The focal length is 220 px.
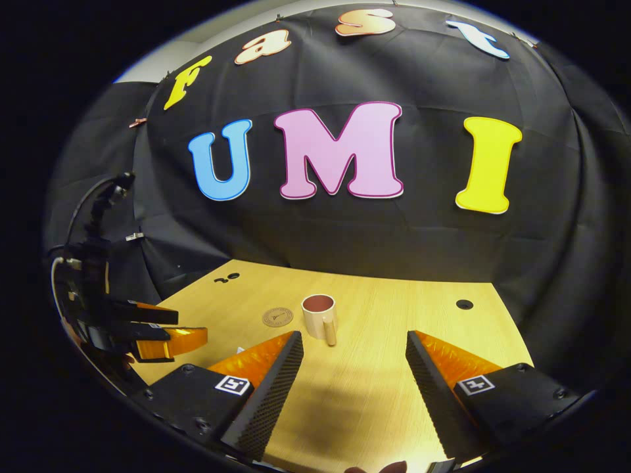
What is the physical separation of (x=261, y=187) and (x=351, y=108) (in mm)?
367

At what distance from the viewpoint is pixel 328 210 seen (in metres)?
0.584

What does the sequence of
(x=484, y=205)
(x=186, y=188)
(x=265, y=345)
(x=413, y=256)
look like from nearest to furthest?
1. (x=265, y=345)
2. (x=484, y=205)
3. (x=413, y=256)
4. (x=186, y=188)

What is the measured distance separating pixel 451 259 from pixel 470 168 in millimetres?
292

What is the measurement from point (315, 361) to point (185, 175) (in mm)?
886

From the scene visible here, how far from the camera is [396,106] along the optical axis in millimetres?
392

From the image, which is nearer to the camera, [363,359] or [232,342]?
[363,359]

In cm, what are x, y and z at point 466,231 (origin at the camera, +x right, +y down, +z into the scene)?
(38.8, -1.7, 44.9)

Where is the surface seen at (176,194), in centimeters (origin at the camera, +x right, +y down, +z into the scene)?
(-67.4, -22.3, 83.0)

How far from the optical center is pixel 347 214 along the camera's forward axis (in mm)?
569

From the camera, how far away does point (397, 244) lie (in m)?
0.554

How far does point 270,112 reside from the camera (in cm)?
50.9

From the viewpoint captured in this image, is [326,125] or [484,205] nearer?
[484,205]

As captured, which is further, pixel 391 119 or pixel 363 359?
pixel 391 119

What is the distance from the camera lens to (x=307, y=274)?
74.4cm

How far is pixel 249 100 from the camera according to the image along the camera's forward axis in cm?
51.1

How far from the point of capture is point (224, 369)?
0.085 meters

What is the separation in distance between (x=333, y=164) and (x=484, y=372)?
1.785ft

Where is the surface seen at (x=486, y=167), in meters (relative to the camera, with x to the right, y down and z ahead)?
(0.395, -0.196, 0.354)

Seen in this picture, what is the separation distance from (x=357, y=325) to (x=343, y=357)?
0.108 metres

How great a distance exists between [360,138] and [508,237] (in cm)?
49.8

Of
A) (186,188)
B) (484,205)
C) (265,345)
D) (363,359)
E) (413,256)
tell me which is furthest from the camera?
(186,188)

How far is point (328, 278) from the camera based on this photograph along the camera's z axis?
693mm
